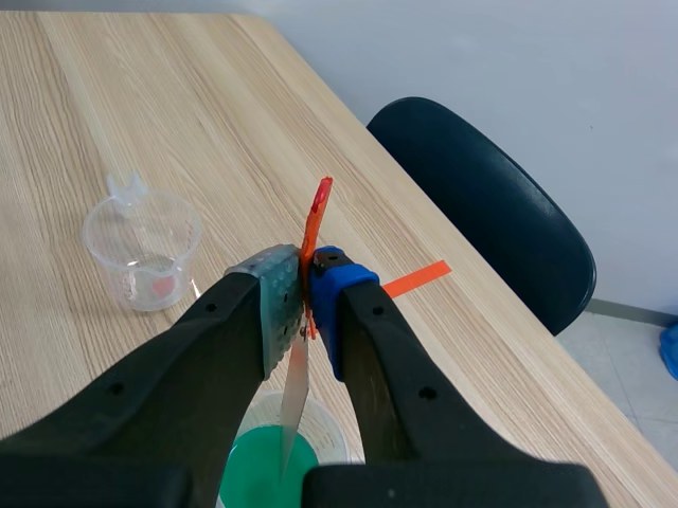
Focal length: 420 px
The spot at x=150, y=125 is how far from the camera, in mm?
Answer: I'd say 553 mm.
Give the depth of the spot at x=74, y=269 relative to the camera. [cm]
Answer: 40.0 cm from the camera.
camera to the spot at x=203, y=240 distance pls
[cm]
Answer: Estimated at 46.3 cm.
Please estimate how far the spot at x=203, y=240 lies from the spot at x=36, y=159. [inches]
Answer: I get 8.5 in.
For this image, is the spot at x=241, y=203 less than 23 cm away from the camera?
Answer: No
